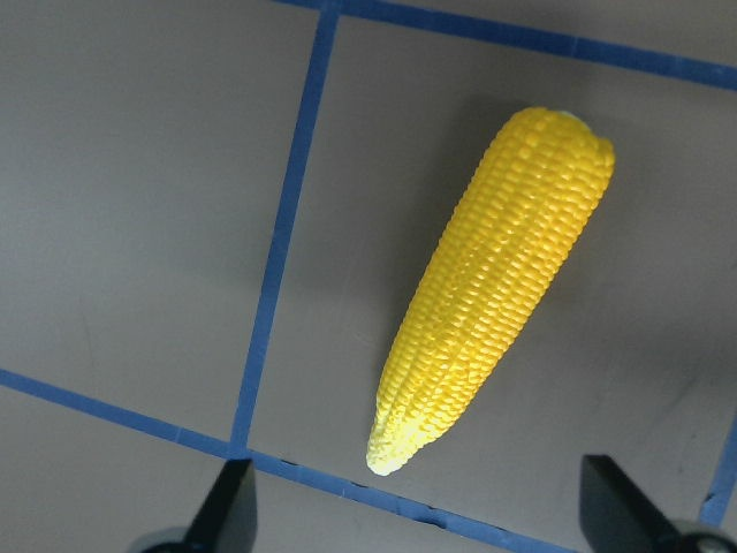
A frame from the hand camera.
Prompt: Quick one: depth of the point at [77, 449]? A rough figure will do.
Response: 0.31 m

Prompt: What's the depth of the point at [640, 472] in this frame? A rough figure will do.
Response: 0.26 m

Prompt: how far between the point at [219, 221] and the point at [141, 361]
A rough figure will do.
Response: 0.09 m

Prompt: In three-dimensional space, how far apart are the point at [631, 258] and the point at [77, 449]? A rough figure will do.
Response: 0.32 m

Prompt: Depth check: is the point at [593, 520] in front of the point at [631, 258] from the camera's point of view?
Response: yes

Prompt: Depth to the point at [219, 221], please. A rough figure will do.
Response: 0.28 m

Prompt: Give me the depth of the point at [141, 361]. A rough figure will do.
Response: 0.29 m

